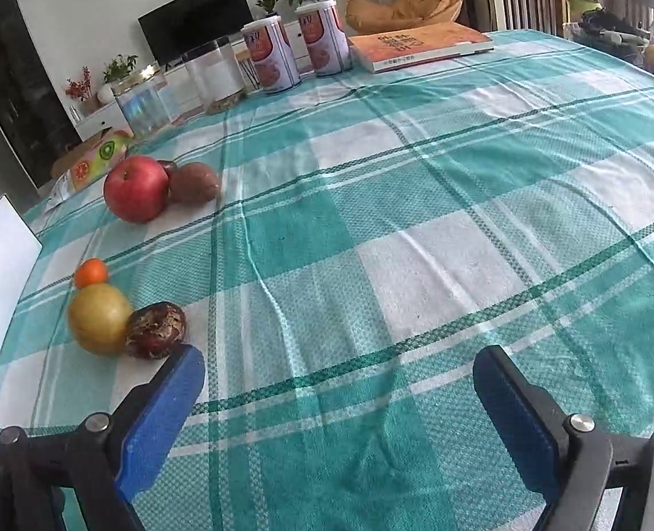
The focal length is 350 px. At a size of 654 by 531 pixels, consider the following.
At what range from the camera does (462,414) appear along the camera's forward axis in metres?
0.131

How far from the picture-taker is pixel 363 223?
0.764 feet

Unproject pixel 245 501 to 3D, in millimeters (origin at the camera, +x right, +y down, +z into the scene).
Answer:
(-36, 103, 126)

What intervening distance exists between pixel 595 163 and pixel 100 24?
127.45 inches

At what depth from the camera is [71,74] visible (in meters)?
2.090

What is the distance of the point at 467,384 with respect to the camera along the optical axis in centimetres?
14.0

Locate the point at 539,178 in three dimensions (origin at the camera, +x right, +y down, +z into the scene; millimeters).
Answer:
(152, -61, 214)

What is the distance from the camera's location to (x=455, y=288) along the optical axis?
0.578ft

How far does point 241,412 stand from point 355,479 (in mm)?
65

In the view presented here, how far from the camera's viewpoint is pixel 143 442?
0.227 ft

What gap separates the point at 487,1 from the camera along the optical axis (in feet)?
5.346

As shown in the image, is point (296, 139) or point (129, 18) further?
point (129, 18)

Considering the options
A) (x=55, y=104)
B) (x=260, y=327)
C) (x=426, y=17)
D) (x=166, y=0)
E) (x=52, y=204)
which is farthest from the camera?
(x=55, y=104)

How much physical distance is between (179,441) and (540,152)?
0.314 m

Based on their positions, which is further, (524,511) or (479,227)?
(479,227)

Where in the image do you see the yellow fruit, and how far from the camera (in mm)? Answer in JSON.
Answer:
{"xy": [100, 319], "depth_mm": 186}

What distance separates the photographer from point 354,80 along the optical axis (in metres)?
0.446

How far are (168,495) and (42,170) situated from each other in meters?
3.643
